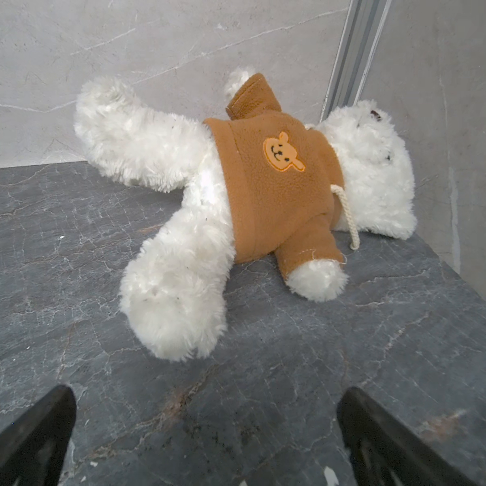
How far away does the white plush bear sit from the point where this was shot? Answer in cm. 21 centimetres
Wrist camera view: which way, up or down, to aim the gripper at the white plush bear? up
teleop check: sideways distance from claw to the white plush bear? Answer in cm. 3 centimetres right
